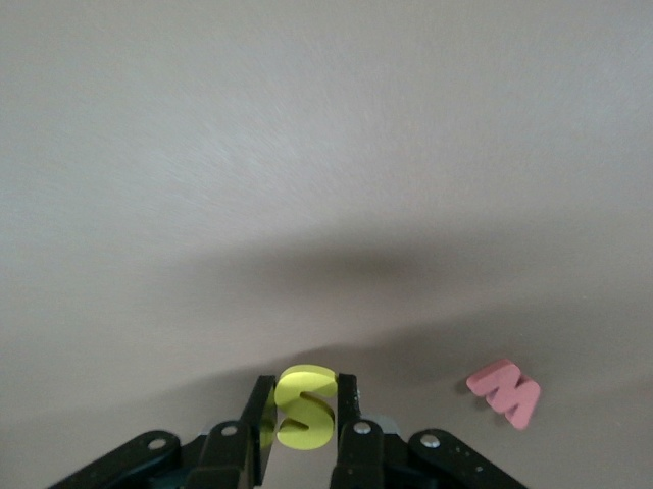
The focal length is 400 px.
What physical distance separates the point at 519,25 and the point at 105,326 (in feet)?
0.790

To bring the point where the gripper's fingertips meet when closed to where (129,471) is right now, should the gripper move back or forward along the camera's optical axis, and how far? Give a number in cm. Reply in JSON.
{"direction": "back", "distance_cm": 6.7}

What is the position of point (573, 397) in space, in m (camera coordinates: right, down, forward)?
(0.126, 0.077, 0.202)

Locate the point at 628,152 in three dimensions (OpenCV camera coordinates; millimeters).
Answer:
(144, -47, 190)

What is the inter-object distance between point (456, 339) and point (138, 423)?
0.163 meters

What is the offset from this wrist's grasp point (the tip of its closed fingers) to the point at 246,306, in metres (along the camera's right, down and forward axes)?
(-0.030, -0.035, 0.025)

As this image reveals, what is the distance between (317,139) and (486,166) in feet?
0.266

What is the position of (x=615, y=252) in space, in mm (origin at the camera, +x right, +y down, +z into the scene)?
(142, 2, 194)

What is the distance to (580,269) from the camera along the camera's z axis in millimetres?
195

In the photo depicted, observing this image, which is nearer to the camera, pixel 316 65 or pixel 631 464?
pixel 316 65

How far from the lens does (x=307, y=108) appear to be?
7.14 inches

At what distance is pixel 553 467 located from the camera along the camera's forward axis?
20.5 cm

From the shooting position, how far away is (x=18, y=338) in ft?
0.613

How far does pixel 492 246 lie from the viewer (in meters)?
0.192

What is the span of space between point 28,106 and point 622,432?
1.087 feet

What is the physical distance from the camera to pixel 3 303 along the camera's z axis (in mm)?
185

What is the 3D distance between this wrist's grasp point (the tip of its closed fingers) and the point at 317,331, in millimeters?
36

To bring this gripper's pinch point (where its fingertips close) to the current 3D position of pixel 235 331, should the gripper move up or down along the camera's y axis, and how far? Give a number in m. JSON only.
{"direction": "up", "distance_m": 0.022}

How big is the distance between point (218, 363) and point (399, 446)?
10.7 centimetres

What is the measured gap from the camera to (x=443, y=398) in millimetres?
199

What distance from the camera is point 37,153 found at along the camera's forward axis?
178 millimetres

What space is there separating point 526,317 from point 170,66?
0.207m

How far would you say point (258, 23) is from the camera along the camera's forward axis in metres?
0.176

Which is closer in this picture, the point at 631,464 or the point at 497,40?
the point at 497,40
